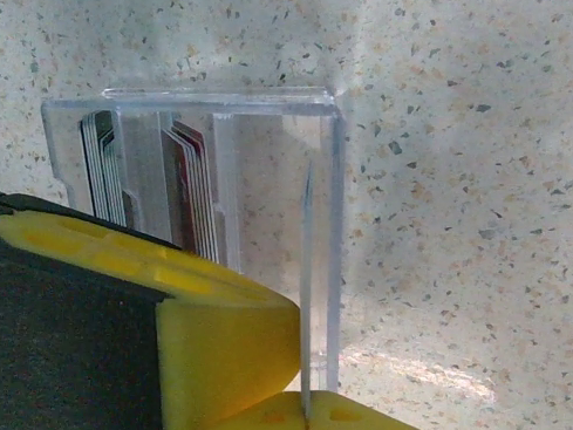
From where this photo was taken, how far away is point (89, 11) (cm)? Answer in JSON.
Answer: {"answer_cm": 18.0}
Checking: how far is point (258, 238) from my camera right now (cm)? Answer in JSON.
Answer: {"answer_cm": 17.6}
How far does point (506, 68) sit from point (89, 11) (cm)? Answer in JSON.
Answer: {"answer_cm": 15.0}
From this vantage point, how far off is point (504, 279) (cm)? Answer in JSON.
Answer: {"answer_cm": 14.6}
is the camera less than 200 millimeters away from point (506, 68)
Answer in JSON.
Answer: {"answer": true}
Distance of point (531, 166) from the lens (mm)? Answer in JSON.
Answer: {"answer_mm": 135}
